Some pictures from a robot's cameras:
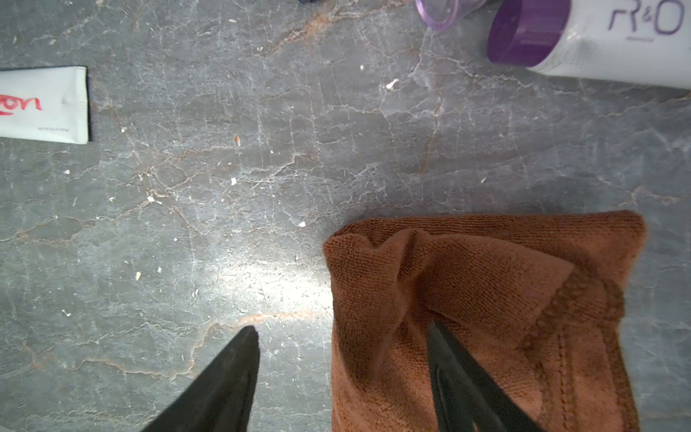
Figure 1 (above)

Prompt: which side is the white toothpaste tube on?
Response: Left.

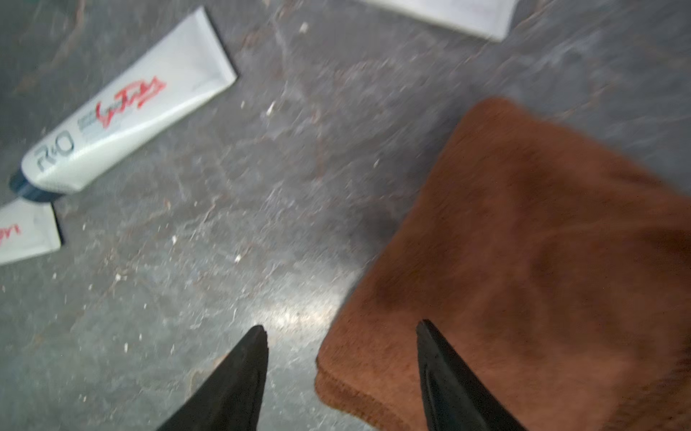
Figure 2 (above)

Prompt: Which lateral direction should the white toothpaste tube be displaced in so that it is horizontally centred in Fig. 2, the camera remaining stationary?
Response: Right.

